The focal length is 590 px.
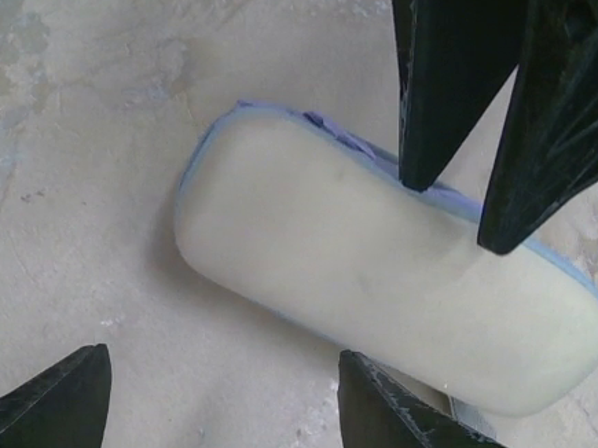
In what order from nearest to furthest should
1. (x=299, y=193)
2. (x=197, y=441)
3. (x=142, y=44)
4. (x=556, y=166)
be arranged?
(x=556, y=166)
(x=299, y=193)
(x=197, y=441)
(x=142, y=44)

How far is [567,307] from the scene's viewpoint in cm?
22.8

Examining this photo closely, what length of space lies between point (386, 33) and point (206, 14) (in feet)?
0.330

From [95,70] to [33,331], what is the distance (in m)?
0.118

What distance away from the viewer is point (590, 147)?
16.4 centimetres

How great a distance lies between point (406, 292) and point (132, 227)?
11.8 cm

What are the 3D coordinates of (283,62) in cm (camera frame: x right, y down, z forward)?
(-0.8, -8.0, 30.3)

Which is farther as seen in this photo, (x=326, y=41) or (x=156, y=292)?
(x=326, y=41)

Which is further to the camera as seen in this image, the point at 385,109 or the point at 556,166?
the point at 385,109

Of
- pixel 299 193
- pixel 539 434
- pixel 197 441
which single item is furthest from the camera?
pixel 539 434

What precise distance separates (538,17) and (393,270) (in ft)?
0.318

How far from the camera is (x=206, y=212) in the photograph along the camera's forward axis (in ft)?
0.679

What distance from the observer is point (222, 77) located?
11.31 inches

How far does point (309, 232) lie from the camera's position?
20.9cm

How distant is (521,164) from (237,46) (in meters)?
0.173

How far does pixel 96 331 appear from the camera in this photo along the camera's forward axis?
0.235m

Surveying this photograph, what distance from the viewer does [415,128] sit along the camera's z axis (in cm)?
20.9

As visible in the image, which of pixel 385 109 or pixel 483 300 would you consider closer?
pixel 483 300

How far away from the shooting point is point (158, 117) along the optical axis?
270 mm

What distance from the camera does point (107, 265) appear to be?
24.4 centimetres

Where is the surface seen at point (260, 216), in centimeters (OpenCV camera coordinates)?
(-1.4, -0.2, 20.7)

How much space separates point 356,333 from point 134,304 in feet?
0.308

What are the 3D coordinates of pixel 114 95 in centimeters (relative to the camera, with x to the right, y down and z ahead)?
(-8.3, -5.8, 26.4)
